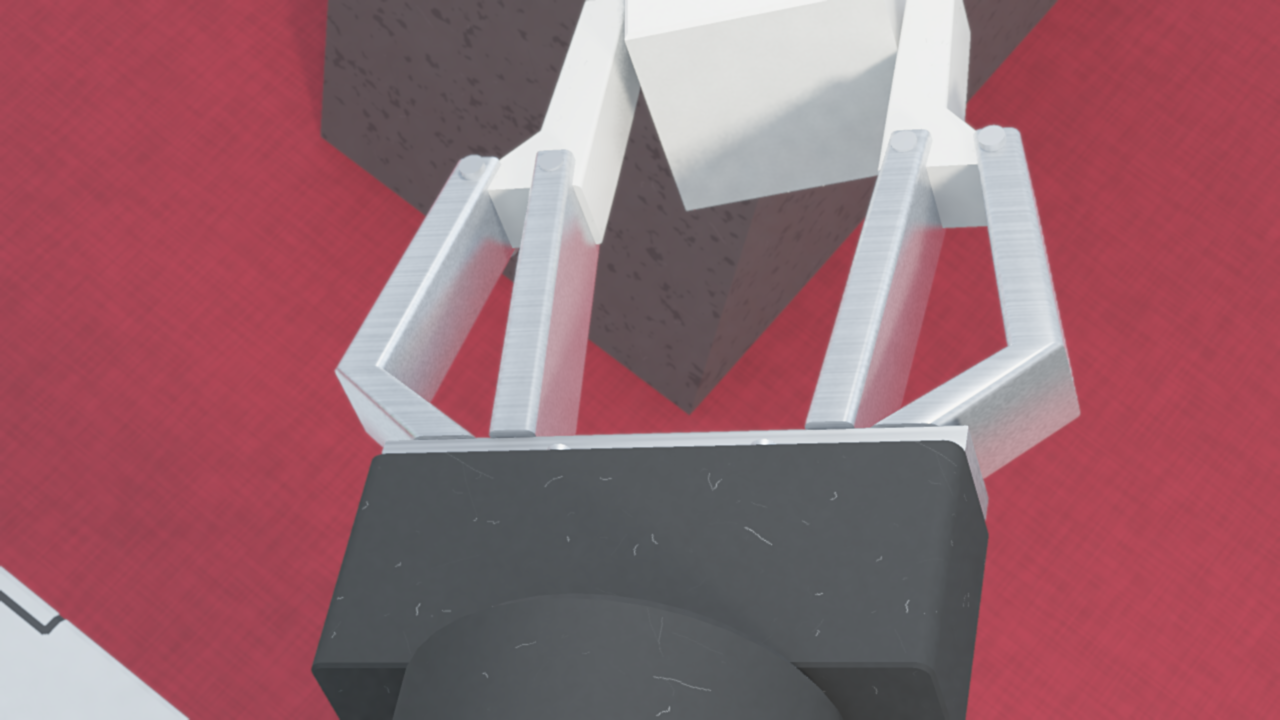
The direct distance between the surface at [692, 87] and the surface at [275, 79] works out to 1.30 m.
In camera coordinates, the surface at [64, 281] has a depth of 1.73 m.
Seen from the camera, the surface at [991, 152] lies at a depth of 0.50 m.
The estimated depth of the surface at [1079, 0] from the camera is 1.91 m.
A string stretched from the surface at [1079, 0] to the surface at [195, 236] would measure 0.58 m.
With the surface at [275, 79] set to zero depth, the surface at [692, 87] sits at -1.28 m.
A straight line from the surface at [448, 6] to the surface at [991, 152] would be 1.10 m long.
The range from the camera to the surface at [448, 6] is 1.57 m.
